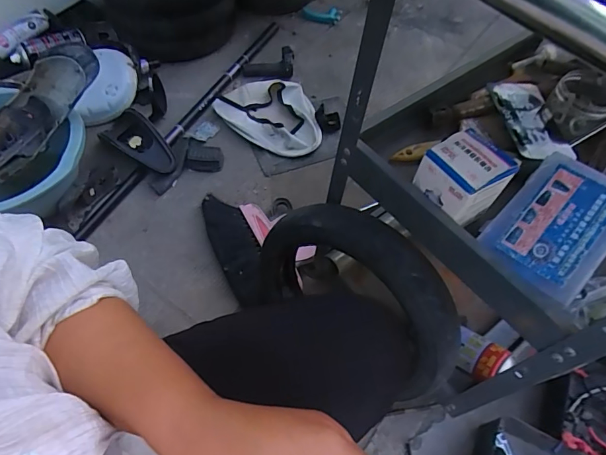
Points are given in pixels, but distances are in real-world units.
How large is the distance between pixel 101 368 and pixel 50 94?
862 millimetres

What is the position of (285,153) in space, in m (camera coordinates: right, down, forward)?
(-0.047, -0.190, 1.100)

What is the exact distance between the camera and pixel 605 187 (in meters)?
0.53

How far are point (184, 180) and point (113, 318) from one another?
782 mm

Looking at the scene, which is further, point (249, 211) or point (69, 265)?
point (249, 211)

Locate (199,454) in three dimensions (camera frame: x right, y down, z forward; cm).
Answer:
(-5.2, 11.3, 20.8)

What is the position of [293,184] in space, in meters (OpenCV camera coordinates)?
(-0.025, -0.106, 1.047)

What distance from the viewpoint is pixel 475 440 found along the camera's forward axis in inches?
30.62

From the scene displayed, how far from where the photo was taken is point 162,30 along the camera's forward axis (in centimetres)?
112.7

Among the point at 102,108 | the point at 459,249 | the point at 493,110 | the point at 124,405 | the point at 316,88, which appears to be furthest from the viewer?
the point at 316,88

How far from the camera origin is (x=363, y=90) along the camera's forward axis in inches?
19.23

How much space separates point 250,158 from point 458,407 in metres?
0.72

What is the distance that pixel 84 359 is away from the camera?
0.835 ft

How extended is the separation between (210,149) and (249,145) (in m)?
0.11

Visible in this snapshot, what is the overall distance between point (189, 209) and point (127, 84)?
1.278ft

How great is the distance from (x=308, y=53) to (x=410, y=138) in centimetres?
80.7

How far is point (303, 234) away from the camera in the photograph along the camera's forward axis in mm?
632

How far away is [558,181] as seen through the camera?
538 mm

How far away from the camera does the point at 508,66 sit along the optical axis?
741 mm

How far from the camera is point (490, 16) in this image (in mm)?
1507

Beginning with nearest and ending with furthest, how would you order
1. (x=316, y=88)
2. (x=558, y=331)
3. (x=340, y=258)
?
1. (x=558, y=331)
2. (x=340, y=258)
3. (x=316, y=88)

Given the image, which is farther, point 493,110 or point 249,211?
point 249,211

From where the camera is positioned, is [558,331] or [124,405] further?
[558,331]
